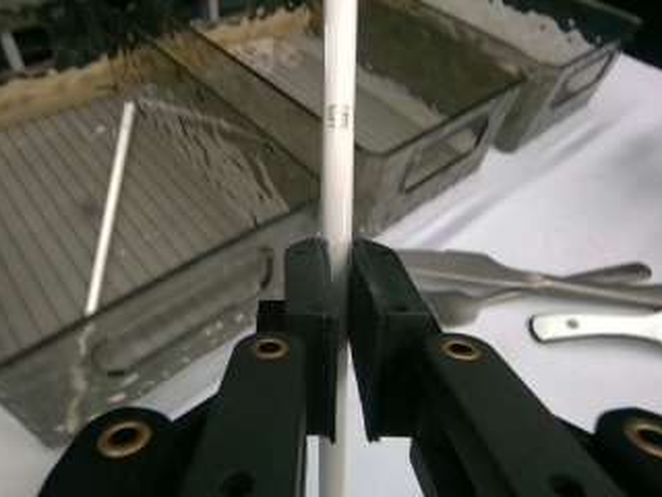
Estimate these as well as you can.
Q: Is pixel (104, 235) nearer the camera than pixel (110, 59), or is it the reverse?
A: pixel (104, 235)
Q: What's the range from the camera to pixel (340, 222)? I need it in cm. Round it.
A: 10
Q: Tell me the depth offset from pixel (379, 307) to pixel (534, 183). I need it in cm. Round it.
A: 28
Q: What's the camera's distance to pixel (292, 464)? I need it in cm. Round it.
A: 5
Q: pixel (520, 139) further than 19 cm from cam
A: Yep
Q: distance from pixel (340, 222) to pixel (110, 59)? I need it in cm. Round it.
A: 32
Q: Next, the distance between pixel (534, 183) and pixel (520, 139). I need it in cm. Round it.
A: 4
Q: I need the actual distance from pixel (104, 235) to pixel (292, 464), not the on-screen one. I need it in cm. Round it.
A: 25
